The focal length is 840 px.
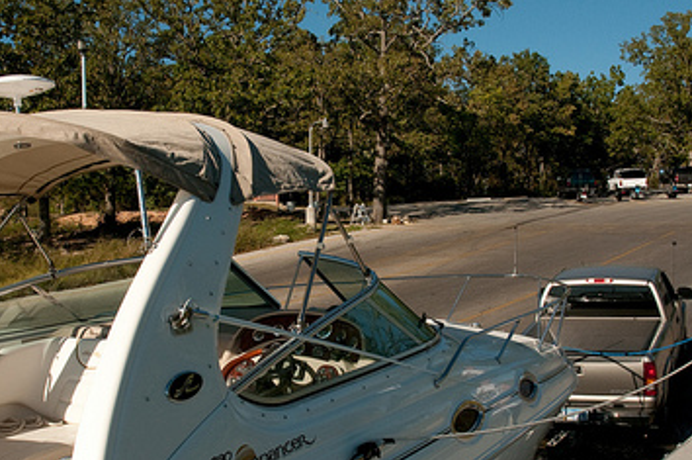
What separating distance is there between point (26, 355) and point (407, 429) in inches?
99.9

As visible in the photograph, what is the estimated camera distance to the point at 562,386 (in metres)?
5.95

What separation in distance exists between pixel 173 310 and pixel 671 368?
7.16 meters

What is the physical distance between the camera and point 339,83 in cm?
3349

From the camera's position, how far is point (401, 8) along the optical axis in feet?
124

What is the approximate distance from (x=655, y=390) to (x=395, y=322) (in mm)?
3937

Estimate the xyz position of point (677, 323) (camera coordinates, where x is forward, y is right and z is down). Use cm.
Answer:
(969, 371, 107)

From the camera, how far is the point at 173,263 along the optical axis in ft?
10.2

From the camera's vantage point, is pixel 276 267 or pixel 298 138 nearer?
pixel 276 267

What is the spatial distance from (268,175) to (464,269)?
19.5 m

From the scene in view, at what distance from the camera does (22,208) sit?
544 centimetres

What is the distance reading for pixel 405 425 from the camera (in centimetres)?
419

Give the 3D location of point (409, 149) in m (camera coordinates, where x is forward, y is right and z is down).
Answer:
(40.37, 2.95, -3.74)

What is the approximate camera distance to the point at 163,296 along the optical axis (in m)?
3.02

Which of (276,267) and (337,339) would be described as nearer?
(337,339)

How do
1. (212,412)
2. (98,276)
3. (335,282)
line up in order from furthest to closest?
(98,276), (335,282), (212,412)

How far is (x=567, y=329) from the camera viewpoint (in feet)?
29.1

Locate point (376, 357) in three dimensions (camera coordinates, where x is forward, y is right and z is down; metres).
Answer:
(4.04, 0.14, 0.61)

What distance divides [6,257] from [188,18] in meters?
22.4

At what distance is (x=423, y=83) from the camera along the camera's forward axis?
117 feet

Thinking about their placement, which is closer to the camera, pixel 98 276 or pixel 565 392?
pixel 565 392

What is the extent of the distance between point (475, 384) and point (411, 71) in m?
31.0

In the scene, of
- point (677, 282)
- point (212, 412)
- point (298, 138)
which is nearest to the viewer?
point (212, 412)
